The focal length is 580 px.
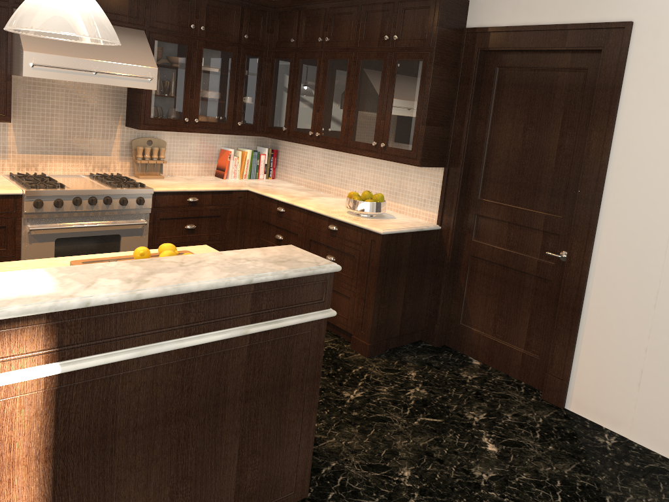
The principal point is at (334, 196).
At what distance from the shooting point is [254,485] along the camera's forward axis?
7.19ft

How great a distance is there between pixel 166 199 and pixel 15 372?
319cm

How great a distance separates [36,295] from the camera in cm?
159

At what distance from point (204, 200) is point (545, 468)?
10.5 ft

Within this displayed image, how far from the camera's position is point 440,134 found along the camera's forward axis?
411 centimetres

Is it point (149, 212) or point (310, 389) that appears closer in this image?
point (310, 389)

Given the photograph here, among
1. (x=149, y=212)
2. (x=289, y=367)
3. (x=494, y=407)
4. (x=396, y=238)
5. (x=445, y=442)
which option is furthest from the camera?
(x=149, y=212)

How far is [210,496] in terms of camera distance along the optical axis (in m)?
2.06

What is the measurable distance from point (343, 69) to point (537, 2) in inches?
61.5

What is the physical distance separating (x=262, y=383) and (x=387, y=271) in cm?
198

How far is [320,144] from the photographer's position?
15.9 ft

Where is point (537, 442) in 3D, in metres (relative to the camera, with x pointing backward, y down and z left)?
(-3.15, 1.35, -1.11)

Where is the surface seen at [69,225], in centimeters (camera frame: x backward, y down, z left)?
(-418, 21, 192)

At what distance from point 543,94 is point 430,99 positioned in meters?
0.73

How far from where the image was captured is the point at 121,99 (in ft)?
16.0

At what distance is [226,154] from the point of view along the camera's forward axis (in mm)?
5446

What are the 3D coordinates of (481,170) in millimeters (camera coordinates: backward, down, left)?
(-4098, -186, -1047)

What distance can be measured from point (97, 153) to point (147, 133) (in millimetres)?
464

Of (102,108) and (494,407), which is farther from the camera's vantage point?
(102,108)

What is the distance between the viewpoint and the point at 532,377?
151 inches

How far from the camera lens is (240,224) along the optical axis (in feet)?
16.9

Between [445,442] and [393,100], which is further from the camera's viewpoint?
[393,100]

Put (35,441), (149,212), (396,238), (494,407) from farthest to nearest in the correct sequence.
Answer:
(149,212), (396,238), (494,407), (35,441)
